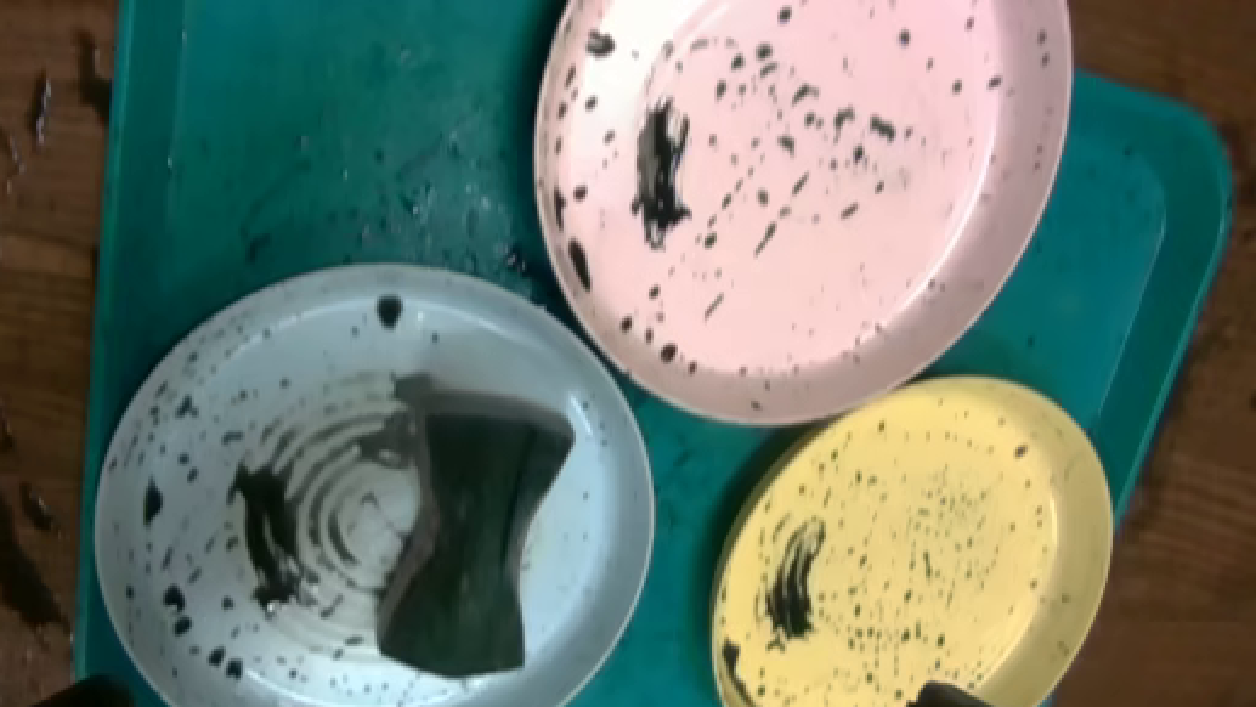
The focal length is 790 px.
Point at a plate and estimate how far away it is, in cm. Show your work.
Pixel: (919, 550)
Opposite edges: (716, 685), (1105, 474)
Span in the image = √((1105 − 716)² + (685 − 474)²) = 443 px
True span ≈ 18.7 cm
Depth = focal length × true span ÷ span in the image = 790 × 18.7 ÷ 443 = 33.3 cm
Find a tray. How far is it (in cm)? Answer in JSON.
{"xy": [319, 146], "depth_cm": 24.7}
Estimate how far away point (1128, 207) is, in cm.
31.7
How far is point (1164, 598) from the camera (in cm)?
38.4
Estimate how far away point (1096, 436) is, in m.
0.342
